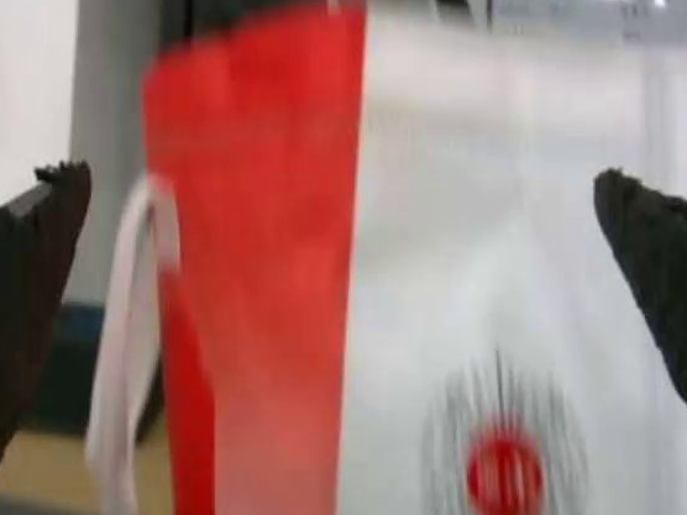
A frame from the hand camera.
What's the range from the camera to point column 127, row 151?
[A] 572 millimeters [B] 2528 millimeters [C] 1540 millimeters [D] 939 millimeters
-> D
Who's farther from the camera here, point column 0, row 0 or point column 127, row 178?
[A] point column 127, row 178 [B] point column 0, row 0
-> A
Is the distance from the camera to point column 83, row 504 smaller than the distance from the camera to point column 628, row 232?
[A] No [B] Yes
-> A
